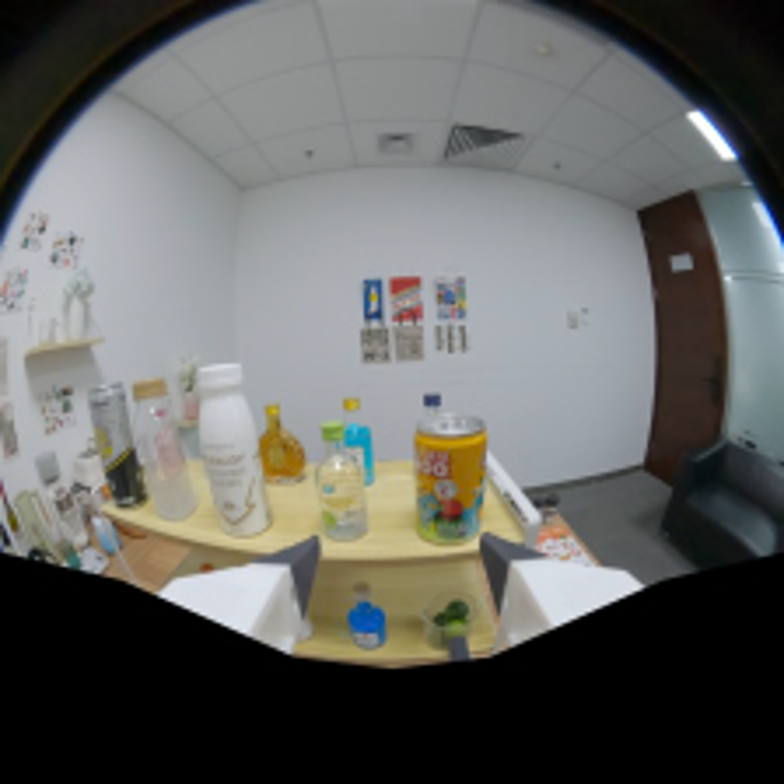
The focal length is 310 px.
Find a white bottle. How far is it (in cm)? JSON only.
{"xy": [229, 449], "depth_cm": 21.3}
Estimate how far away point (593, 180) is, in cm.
152.6
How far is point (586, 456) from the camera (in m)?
2.13
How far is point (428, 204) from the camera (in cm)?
183.3
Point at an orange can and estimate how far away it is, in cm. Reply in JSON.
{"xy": [449, 477], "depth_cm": 20.4}
